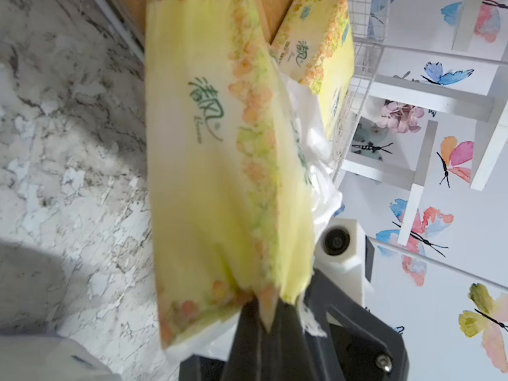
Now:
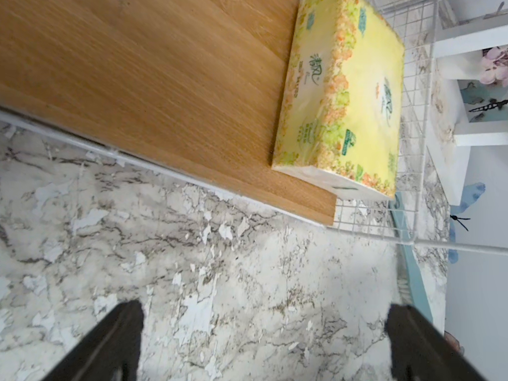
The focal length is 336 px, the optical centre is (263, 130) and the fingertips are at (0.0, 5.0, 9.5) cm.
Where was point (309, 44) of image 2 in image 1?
[299, 31]
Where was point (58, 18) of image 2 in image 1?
out of view
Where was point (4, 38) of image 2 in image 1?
out of view
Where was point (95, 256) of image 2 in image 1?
[81, 127]
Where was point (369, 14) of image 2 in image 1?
[349, 31]
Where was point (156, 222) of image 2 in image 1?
[137, 121]
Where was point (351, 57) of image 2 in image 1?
[331, 57]
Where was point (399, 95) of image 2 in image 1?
[340, 105]
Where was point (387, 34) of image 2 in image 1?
[351, 54]
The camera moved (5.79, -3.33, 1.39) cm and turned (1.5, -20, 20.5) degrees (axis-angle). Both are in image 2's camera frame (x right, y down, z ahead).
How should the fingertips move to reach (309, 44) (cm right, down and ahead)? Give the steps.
Match in image 1: (299, 31)
Lens distortion: small
Without the rotation = (299, 31) rotated by (-1.5, 20, -20.5) degrees = (383, 4)
Shift in x = 383 - 309 = 74 px
Pixels from centre = 383 - 263 = 120 px
Depth = (focal length × move right - pixels from centre × move ahead) / shift = (336 × 5.79 - 120 × 1.39) / 74 = (1945.44 - 166.8) / 74 = 1778.64 / 74 = 24.0 cm
Right of the camera ≈ 3.3 cm
Down from the camera ≈ -5.8 cm
From the fingertips = (right, down, depth) - fingertips = (3.3, -5.8, 24.0) - (0.0, 5.0, 9.5) = (3.3, -10.8, 14.5) cm
Between the fingers? no
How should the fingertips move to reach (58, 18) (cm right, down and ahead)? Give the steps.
Match in image 1: out of view, so can't triangulate
Depth ≈ 13.9 cm
Right of the camera ≈ -8.6 cm
Down from the camera ≈ -4.4 cm
From the fingertips = (right, down, depth) - fingertips = (-8.6, -4.4, 13.9) - (0.0, 5.0, 9.5) = (-8.6, -9.4, 4.4) cm
Between the fingers? no
